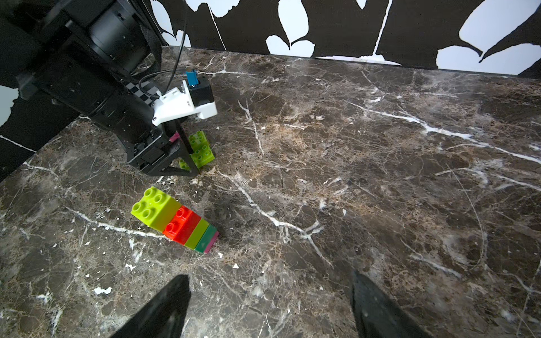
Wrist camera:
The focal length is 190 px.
How broad is the small green brick seen at column 156, row 208? In meters, please. Digits only. Answer: 0.035
For my depth test, please say which of the small green brick seen at column 156, row 208 and the longer green brick seen at column 211, row 230 is the farther object. Answer: longer green brick
